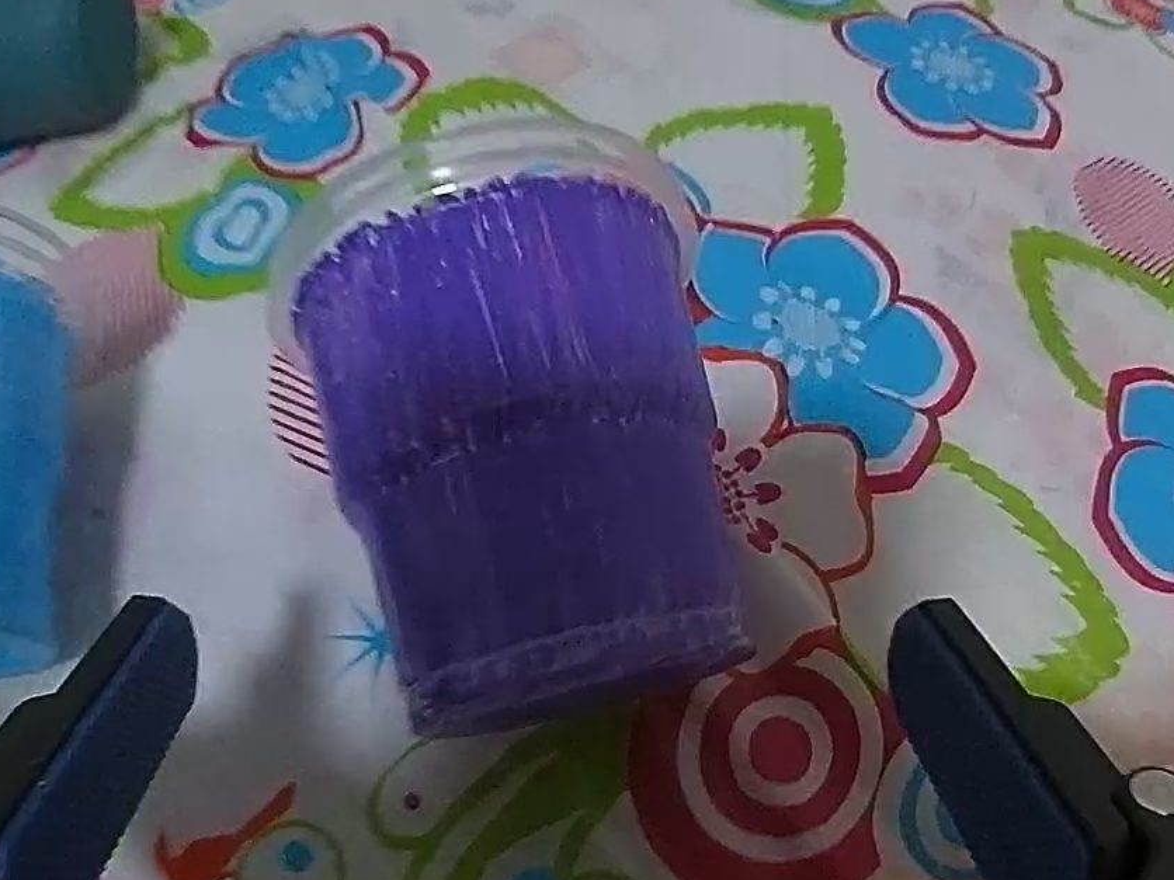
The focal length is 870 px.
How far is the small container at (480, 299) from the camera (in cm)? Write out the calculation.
Actual size: about 5.7 cm
Opposite edges: (332, 467), (703, 371)
Size in pixels = sqrt((703 - 332)^2 + (467 - 371)^2) = 383 px
Distance = focal length * actual size / size in pixels = 870 * 5.7 / 383 = 12.9 cm
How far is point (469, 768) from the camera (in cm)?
13.8
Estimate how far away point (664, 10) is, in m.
0.282
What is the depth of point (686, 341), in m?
0.132
